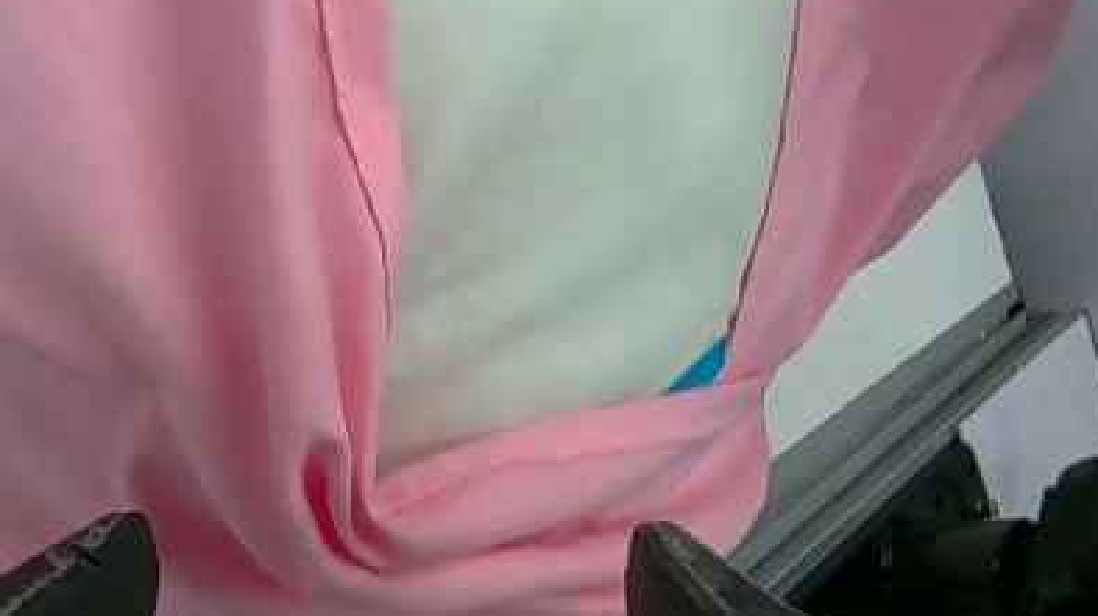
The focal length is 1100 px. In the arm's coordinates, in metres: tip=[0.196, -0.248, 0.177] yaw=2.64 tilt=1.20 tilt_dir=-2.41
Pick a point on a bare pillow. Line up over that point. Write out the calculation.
Bare pillow: pixel (558, 104)
Where the gripper would land: (277, 553)
Gap right in the image ≈ 0.040 m
Gap up in the image ≈ 0.079 m
Image right, in the arm's axes = (cos(yaw), sin(yaw)) = (cos(2.64), sin(2.64)) = (-0.877, 0.481)
Image up, in the arm's axes = (-sin(yaw), cos(yaw)) = (-0.481, -0.877)
Move = gap right · image right + gap up · image up = 0.040 · (-0.877, 0.481) + 0.079 · (-0.481, -0.877) = (-0.073, -0.050) m
Goal = tip + move = (0.196, -0.248) + (-0.073, -0.050) = (0.123, -0.298) m
Distance to move = √((-0.073)² + (-0.050)²) = 0.088 m
Lined up before the move (within 0.02 m)? 0.088 ≥ 0.02, so no
